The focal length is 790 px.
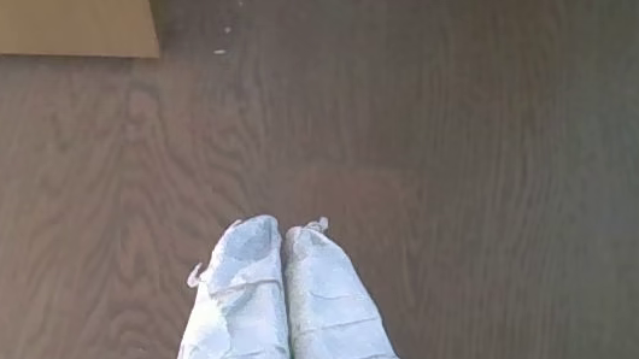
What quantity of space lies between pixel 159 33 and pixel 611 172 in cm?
42.6

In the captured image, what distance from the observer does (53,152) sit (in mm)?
706

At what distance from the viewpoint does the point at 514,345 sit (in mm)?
709

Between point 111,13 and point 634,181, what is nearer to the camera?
point 111,13

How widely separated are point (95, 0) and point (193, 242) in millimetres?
221

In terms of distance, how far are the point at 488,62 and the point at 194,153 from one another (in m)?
0.287

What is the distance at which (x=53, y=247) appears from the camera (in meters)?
0.681

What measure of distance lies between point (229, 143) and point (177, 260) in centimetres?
11.9

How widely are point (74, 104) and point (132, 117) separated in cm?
5.6

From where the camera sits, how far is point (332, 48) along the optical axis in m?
0.768

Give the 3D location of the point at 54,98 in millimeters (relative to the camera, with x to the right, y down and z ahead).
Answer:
(-247, -77, 721)

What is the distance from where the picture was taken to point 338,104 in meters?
0.753

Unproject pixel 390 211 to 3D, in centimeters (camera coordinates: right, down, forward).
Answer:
(6.1, 3.0, 73.0)

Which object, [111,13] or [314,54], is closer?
[111,13]

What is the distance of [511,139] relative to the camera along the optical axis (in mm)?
763

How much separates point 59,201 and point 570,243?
46.1 cm

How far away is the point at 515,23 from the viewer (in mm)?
797

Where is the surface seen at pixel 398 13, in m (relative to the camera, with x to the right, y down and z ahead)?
(0.070, -0.153, 0.786)

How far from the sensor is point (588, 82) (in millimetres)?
788

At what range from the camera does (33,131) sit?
2.326 feet
